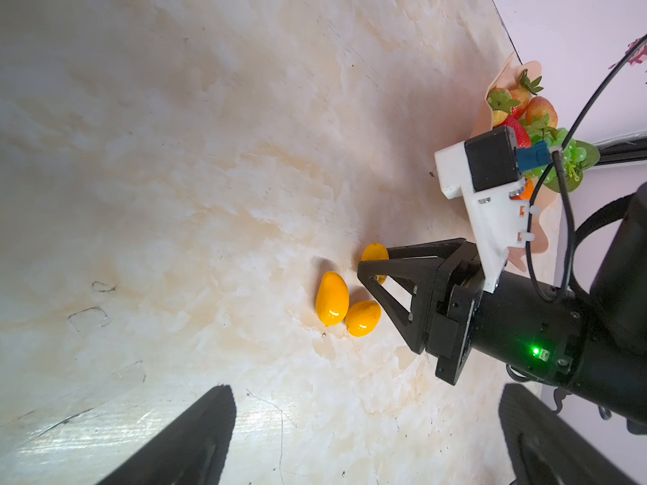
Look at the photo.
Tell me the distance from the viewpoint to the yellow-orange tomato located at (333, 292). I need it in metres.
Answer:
0.215 metres.
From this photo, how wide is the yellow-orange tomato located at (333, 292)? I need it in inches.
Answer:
1.0 inches.
